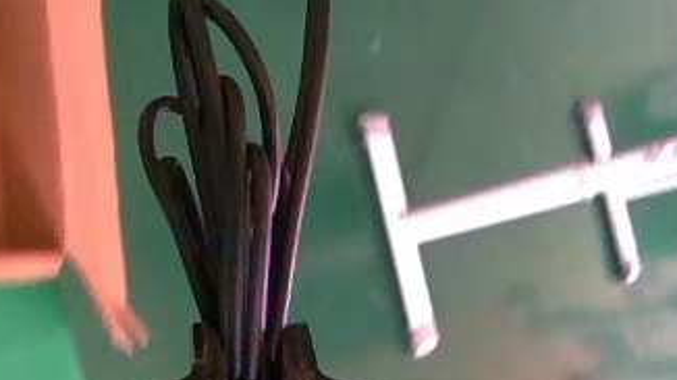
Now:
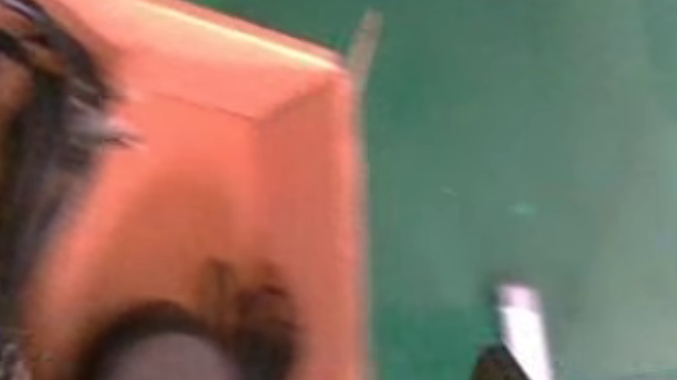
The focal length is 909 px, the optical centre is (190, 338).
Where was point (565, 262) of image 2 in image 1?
[424, 98]
